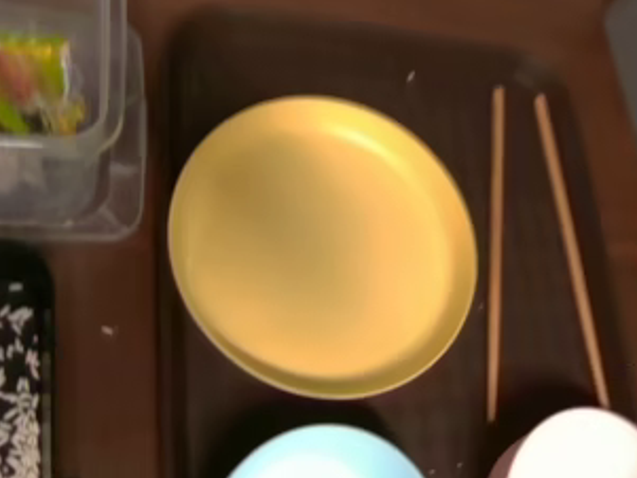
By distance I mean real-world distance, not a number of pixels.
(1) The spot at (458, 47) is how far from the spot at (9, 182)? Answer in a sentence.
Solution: Measured in 3D, the distance from the spot at (9, 182) to the spot at (458, 47) is 31.6 cm.
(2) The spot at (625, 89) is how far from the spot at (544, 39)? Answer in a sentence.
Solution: Measured in 3D, the distance from the spot at (544, 39) to the spot at (625, 89) is 7.9 cm.
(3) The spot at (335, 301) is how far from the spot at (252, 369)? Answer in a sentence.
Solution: Measured in 3D, the distance from the spot at (252, 369) to the spot at (335, 301) is 6.9 cm.
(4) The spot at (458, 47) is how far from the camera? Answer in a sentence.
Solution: The z-distance from the camera to the spot at (458, 47) is 49.5 cm.
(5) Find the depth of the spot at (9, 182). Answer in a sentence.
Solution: The depth of the spot at (9, 182) is 32.7 cm.
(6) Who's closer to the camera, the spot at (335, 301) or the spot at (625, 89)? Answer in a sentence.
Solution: Of the spot at (335, 301) and the spot at (625, 89), nearest the camera position is the spot at (335, 301).
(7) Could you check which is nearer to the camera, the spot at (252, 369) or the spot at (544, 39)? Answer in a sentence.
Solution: Comparing how far the spot at (252, 369) and the spot at (544, 39) are from the camera, the nearer is the spot at (252, 369).
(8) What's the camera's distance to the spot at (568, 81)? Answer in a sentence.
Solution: The depth of the spot at (568, 81) is 53.5 cm.
